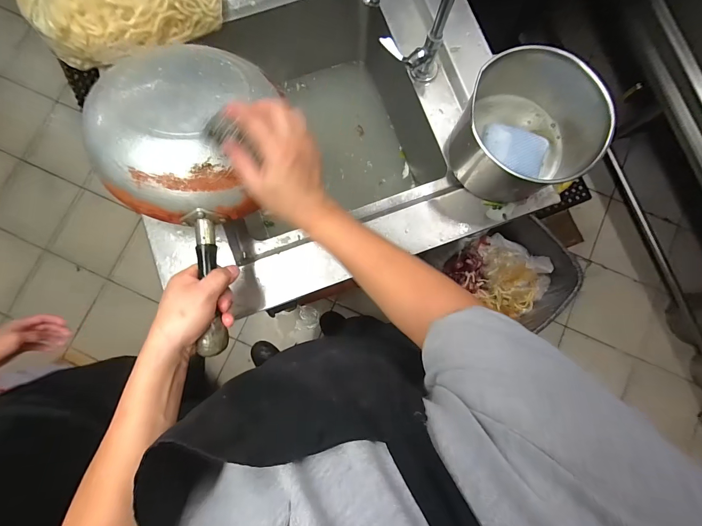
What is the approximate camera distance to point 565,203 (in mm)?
1412

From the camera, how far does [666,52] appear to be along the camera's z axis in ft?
3.140

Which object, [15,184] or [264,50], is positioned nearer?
[264,50]

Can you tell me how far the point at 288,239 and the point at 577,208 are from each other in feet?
4.508

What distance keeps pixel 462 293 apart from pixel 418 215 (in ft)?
0.716

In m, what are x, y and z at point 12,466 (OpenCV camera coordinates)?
(-0.466, 0.280, 0.447)

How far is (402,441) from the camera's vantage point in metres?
0.192

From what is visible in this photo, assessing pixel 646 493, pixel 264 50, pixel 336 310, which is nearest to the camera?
pixel 646 493

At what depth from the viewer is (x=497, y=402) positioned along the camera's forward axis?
19.8cm

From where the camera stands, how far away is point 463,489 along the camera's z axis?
0.156 m

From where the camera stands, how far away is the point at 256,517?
20.5cm

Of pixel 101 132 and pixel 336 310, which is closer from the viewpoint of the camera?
pixel 101 132

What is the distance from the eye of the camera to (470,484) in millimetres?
156

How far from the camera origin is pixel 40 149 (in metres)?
1.468

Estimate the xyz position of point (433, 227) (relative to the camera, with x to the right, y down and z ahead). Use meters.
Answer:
(0.136, -0.060, 0.533)

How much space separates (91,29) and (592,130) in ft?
2.479

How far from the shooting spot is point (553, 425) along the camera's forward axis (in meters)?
0.167

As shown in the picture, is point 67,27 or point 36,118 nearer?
point 67,27

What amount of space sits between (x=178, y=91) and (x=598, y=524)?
0.508 metres

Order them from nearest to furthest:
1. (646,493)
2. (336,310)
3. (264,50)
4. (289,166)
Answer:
(646,493) < (289,166) < (264,50) < (336,310)

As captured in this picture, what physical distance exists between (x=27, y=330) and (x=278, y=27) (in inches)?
31.26

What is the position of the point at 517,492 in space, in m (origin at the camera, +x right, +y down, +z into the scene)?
(0.073, 0.100, 0.142)

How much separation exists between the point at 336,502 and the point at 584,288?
1.582 metres
